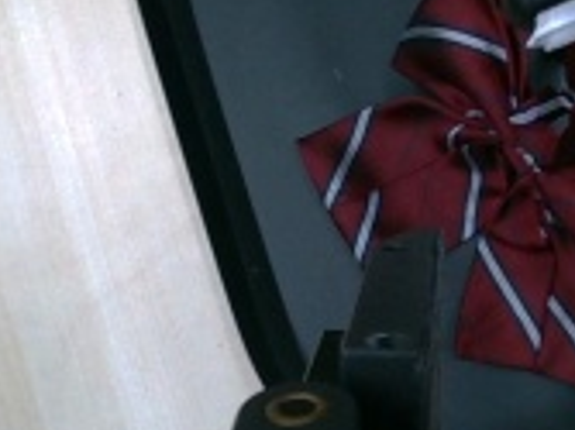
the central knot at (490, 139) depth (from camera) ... 24.8 cm.
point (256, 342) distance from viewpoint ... 29.3 cm.
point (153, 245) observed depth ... 30.5 cm.
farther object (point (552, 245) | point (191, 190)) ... Point (191, 190).
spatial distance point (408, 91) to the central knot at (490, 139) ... 5.2 cm.
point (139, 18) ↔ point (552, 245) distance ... 18.4 cm.
